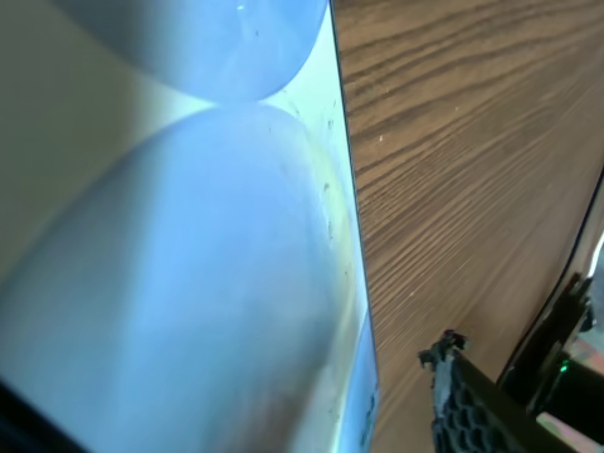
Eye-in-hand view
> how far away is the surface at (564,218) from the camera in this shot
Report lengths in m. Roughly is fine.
0.32 m
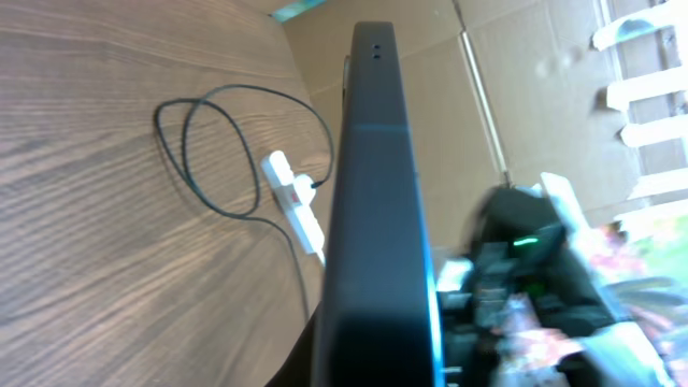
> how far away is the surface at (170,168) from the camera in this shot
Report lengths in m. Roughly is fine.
0.42 m
